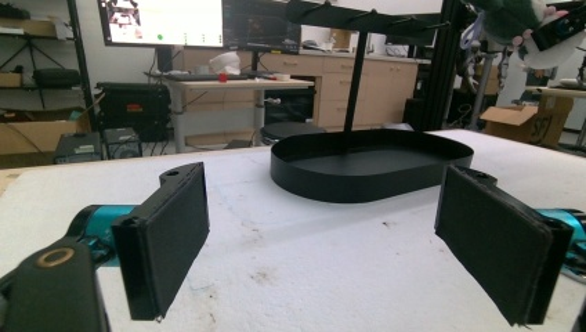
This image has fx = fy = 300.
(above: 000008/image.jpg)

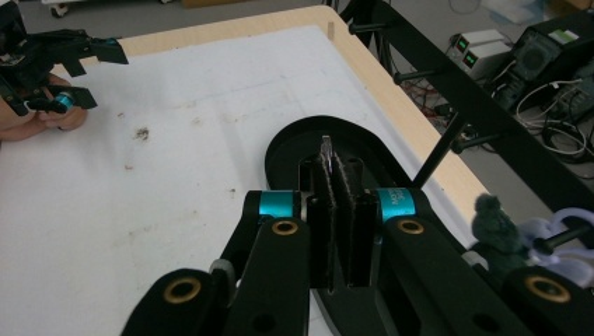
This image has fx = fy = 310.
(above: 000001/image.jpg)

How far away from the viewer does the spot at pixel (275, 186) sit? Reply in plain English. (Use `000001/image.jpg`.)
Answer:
That's 37 centimetres.
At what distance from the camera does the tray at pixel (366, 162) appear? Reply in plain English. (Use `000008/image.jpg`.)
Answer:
It's 44 centimetres away.
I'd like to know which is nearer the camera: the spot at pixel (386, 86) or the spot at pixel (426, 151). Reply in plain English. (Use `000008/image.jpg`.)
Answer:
Should be the spot at pixel (426, 151).
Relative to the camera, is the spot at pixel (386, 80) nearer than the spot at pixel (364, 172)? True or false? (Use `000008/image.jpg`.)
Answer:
False
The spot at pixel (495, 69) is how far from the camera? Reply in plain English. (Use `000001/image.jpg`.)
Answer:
Roughly 143 centimetres from the viewpoint.
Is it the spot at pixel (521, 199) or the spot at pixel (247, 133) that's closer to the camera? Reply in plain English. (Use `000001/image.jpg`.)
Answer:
Going with the spot at pixel (247, 133).
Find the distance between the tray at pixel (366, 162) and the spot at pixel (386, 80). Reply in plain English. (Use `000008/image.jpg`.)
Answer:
Looks like 267 centimetres.
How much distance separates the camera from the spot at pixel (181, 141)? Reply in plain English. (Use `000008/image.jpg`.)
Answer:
I'd say 179 centimetres.
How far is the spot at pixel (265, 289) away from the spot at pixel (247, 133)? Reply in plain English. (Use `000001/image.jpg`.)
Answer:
Close to 38 centimetres.
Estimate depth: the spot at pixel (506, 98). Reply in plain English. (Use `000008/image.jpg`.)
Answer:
Its depth is about 334 centimetres.
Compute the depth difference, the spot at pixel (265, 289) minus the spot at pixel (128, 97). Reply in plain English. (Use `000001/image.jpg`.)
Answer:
Around -39 centimetres, I think.
